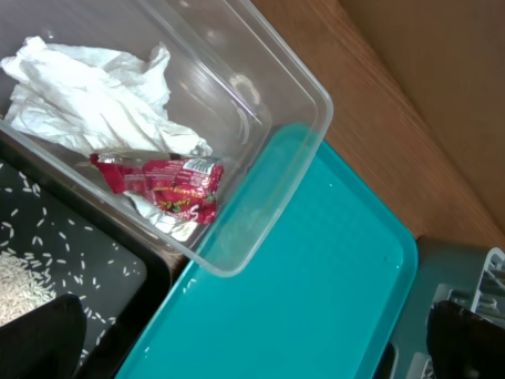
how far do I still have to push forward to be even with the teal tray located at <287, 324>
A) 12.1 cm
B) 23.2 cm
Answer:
B
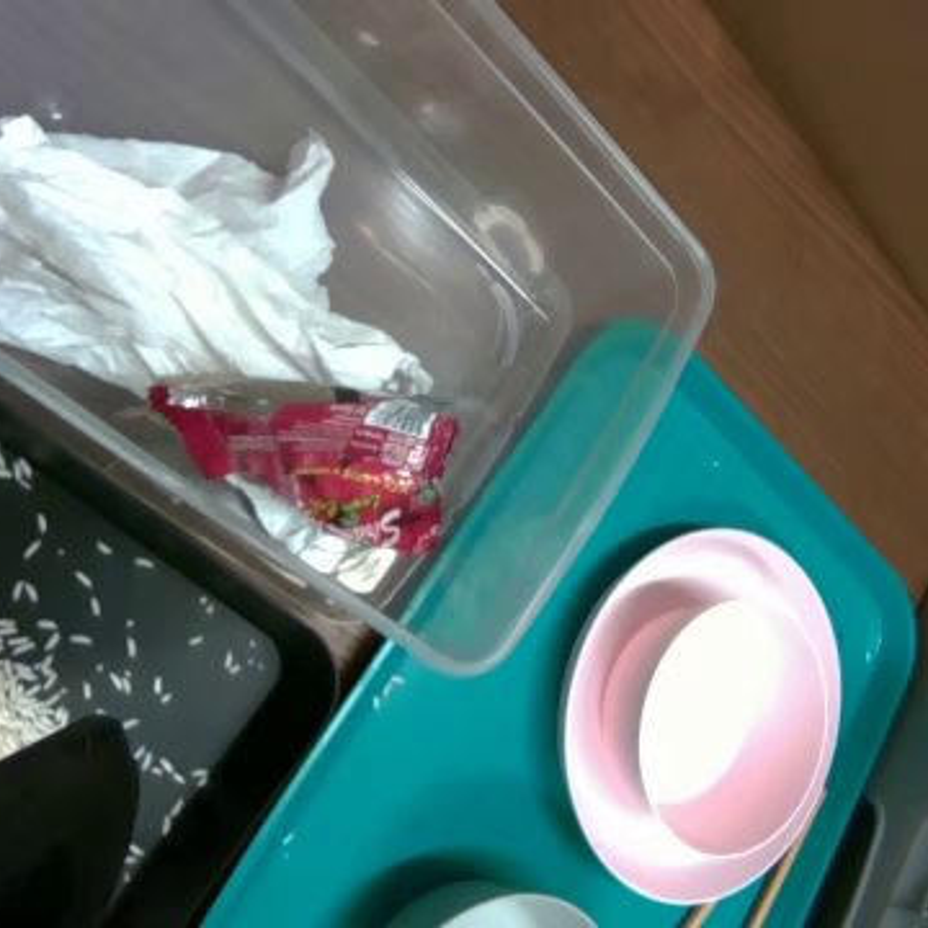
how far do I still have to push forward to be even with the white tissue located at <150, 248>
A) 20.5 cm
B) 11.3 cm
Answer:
A
